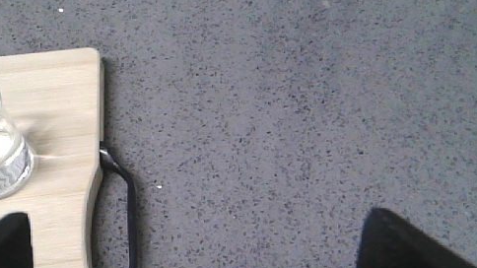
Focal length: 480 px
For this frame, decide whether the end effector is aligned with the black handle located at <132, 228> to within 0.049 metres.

No.

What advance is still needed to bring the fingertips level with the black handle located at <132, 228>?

13.9 centimetres ahead.

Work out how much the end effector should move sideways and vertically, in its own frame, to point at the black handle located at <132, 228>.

Shift 3.9 centimetres left and 8.9 centimetres down.

